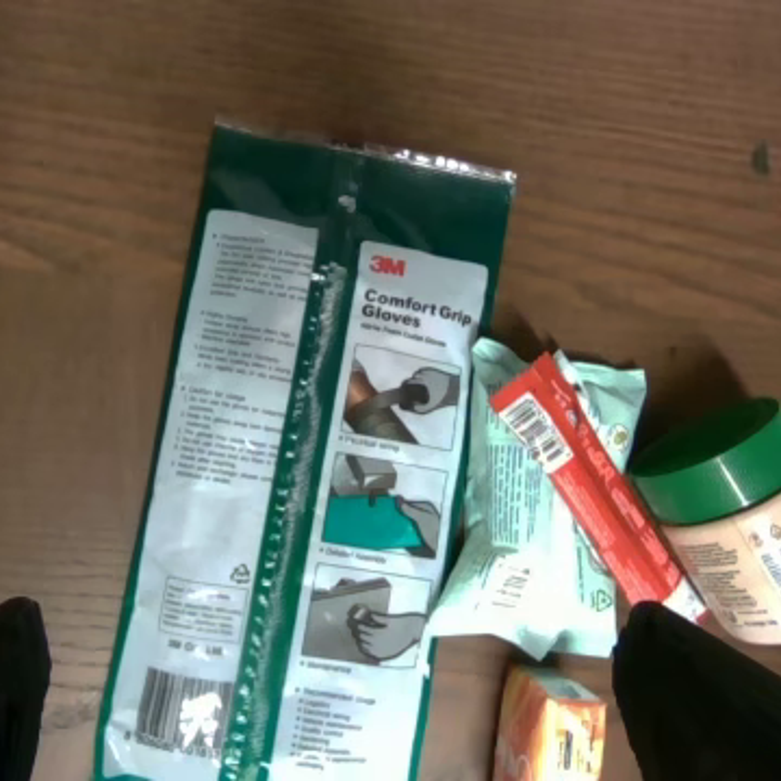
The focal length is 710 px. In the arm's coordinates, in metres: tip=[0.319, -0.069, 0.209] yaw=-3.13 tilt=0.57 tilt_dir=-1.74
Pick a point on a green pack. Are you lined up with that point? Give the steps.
Green pack: at (274, 654)
Where the gripper would land: (266, 522)
Error right in the picture ≈ 0.004 m
Error up in the picture ≈ -0.054 m
Picture right, in the arm's axes = (cos(yaw), sin(yaw)) = (cos(-3.13), sin(-3.13)) = (-1.000, -0.012)
Picture up, in the arm's axes = (-sin(yaw), cos(yaw)) = (0.012, -1.000)
Move = error right · picture right + error up · picture up = 0.004 · (-1.000, -0.012) + (-0.054) · (0.012, -1.000) = (-0.005, 0.054) m
Goal = tip + move = (0.319, -0.069) + (-0.005, 0.054) = (0.314, -0.015) m
Distance to move = √((-0.005)² + 0.054²) = 0.054 m
Lined up (within 0.02 m)? 0.054 ≥ 0.02, so no
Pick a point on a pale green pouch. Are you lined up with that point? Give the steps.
Pale green pouch: at (530, 586)
Where the gripper would land: (266, 522)
Error right in the picture ≈ 0.107 m
Error up in the picture ≈ -0.024 m
Picture right, in the arm's axes = (cos(yaw), sin(yaw)) = (cos(-3.13), sin(-3.13)) = (-1.000, -0.012)
Picture up, in the arm's axes = (-sin(yaw), cos(yaw)) = (0.012, -1.000)
Move = error right · picture right + error up · picture up = 0.107 · (-1.000, -0.012) + (-0.024) · (0.012, -1.000) = (-0.107, 0.023) m
Goal = tip + move = (0.319, -0.069) + (-0.107, 0.023) = (0.212, -0.046) m
Distance to move = √((-0.107)² + 0.023²) = 0.109 m
Lined up (within 0.02 m)? 0.109 ≥ 0.02, so no
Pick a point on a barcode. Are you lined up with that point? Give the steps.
Barcode: at (183, 703)
Where the gripper would land: (266, 522)
Error right in the picture ≈ -0.033 m
Error up in the picture ≈ -0.074 m
Picture right, in the arm's axes = (cos(yaw), sin(yaw)) = (cos(-3.13), sin(-3.13)) = (-1.000, -0.012)
Picture up, in the arm's axes = (-sin(yaw), cos(yaw)) = (0.012, -1.000)
Move = error right · picture right + error up · picture up = -0.033 · (-1.000, -0.012) + (-0.074) · (0.012, -1.000) = (0.032, 0.074) m
Goal = tip + move = (0.319, -0.069) + (0.032, 0.074) = (0.351, 0.005) m
Distance to move = √(0.032² + 0.074²) = 0.081 m
Lined up (within 0.02 m)? 0.081 ≥ 0.02, so no
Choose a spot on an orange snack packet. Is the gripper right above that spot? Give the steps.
Orange snack packet: at (549, 745)
Where the gripper would land: (266, 522)
Error right in the picture ≈ 0.107 m
Error up in the picture ≈ -0.080 m
Picture right, in the arm's axes = (cos(yaw), sin(yaw)) = (cos(-3.13), sin(-3.13)) = (-1.000, -0.012)
Picture up, in the arm's axes = (-sin(yaw), cos(yaw)) = (0.012, -1.000)
Move = error right · picture right + error up · picture up = 0.107 · (-1.000, -0.012) + (-0.080) · (0.012, -1.000) = (-0.108, 0.079) m
Goal = tip + move = (0.319, -0.069) + (-0.108, 0.079) = (0.211, 0.010) m
Distance to move = √((-0.108)² + 0.079²) = 0.134 m
Lined up (within 0.02 m)? 0.134 ≥ 0.02, so no
